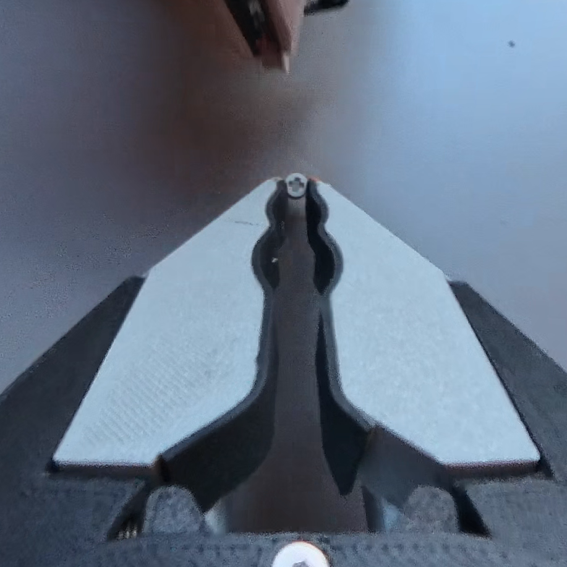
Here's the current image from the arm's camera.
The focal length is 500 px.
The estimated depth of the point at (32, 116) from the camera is 19 centimeters.
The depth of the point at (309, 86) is 16 centimeters.
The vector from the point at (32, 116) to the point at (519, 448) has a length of 20 centimeters.
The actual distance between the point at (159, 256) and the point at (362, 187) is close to 7 centimeters.
